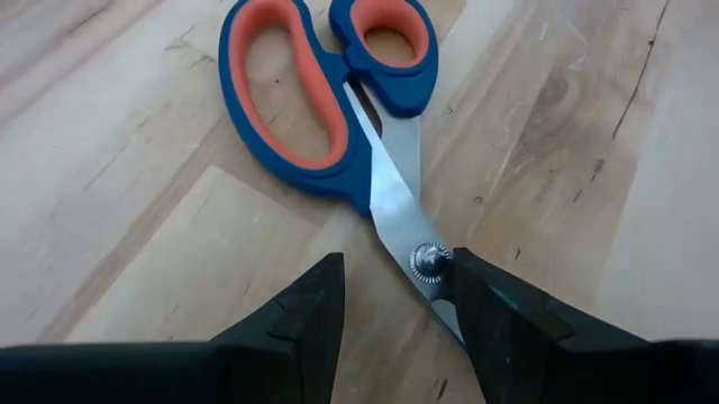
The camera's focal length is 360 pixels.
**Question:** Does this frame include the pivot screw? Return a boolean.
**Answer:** True

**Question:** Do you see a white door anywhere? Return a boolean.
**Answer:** False

